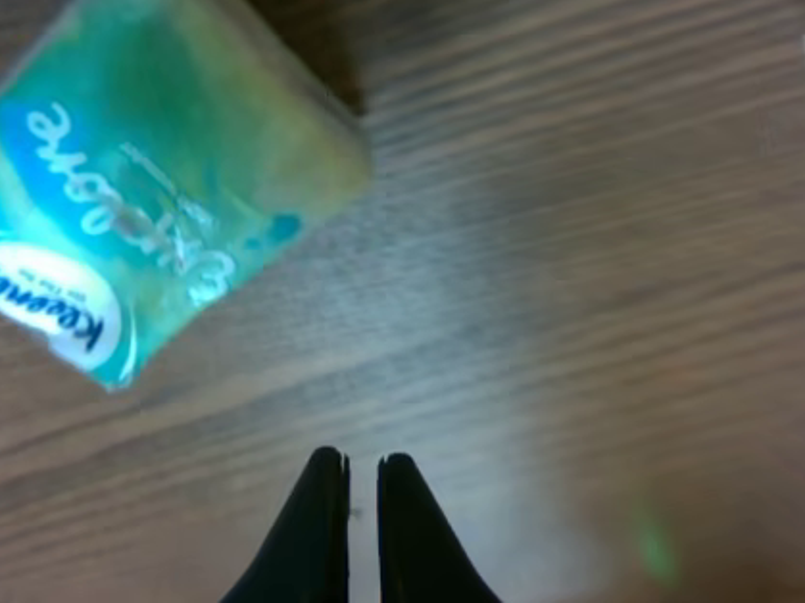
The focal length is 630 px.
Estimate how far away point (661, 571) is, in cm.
24.2
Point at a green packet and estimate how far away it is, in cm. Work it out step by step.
Location: (162, 150)
Edges: (19, 66), (222, 297)
Size in pixels = √((222 - 19)² + (297 - 66)²) = 308 px
Physical size ≈ 4.7 cm
Distance = focal length × physical size / size in pixels = 630 × 4.7 / 308 = 9.6 cm
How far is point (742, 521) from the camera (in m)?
0.226
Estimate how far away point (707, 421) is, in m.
0.192
